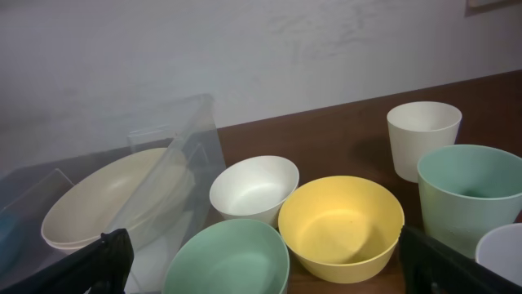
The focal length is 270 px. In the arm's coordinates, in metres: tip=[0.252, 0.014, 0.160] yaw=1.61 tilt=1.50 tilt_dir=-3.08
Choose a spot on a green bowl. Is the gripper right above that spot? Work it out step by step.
Green bowl: at (231, 261)
Going straight down, the gripper lands: below the picture
Gap right in the picture: about -0.074 m
Gap up in the picture: about 0.130 m
Picture right, in the arm's axes = (cos(yaw), sin(yaw)) = (cos(1.61), sin(1.61)) = (-0.039, 0.999)
Picture up, in the arm's axes = (-sin(yaw), cos(yaw)) = (-0.999, -0.039)
Move = gap right * picture right + gap up * picture up = -0.074 * (-0.039, 0.999) + 0.130 * (-0.999, -0.039) = (-0.127, -0.079) m
Goal = tip + move = (0.252, 0.014) + (-0.127, -0.079) = (0.125, -0.065) m
Length of the move = sqrt((-0.127)^2 + (-0.079)^2) = 0.150 m
Lined up (within 0.02 m)? 0.150 >= 0.02, so no
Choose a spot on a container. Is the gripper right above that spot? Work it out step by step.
Container: at (425, 121)
Going straight down, the gripper lands: below the picture
Gap right in the picture: about 0.194 m
Gap up in the picture: about 0.251 m
Picture right, in the arm's axes = (cos(yaw), sin(yaw)) = (cos(1.61), sin(1.61)) = (-0.039, 0.999)
Picture up, in the arm's axes = (-sin(yaw), cos(yaw)) = (-0.999, -0.039)
Move = gap right * picture right + gap up * picture up = 0.194 * (-0.039, 0.999) + 0.251 * (-0.999, -0.039) = (-0.258, 0.184) m
Goal = tip + move = (0.252, 0.014) + (-0.258, 0.184) = (-0.006, 0.198) m
Length of the move = sqrt((-0.258)^2 + 0.184^2) = 0.317 m
Lined up (within 0.02 m)? 0.317 >= 0.02, so no
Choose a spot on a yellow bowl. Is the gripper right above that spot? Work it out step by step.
Yellow bowl: at (341, 216)
Going straight down, the gripper lands: below the picture
Gap right in the picture: about 0.059 m
Gap up in the picture: about 0.171 m
Picture right, in the arm's axes = (cos(yaw), sin(yaw)) = (cos(1.61), sin(1.61)) = (-0.039, 0.999)
Picture up, in the arm's axes = (-sin(yaw), cos(yaw)) = (-0.999, -0.039)
Move = gap right * picture right + gap up * picture up = 0.059 * (-0.039, 0.999) + 0.171 * (-0.999, -0.039) = (-0.173, 0.052) m
Goal = tip + move = (0.252, 0.014) + (-0.173, 0.052) = (0.079, 0.066) m
Length of the move = sqrt((-0.173)^2 + 0.052^2) = 0.181 m
Lined up (within 0.02 m)? 0.181 >= 0.02, so no
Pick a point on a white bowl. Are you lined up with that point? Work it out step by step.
White bowl: at (80, 216)
Going straight down, the gripper lands: below the picture
Gap right in the picture: about -0.311 m
Gap up in the picture: about 0.226 m
Picture right, in the arm's axes = (cos(yaw), sin(yaw)) = (cos(1.61), sin(1.61)) = (-0.039, 0.999)
Picture up, in the arm's axes = (-sin(yaw), cos(yaw)) = (-0.999, -0.039)
Move = gap right * picture right + gap up * picture up = -0.311 * (-0.039, 0.999) + 0.226 * (-0.999, -0.039) = (-0.214, -0.320) m
Goal = tip + move = (0.252, 0.014) + (-0.214, -0.320) = (0.038, -0.306) m
Length of the move = sqrt((-0.214)^2 + (-0.320)^2) = 0.385 m
Lined up (within 0.02 m)? 0.385 >= 0.02, so no
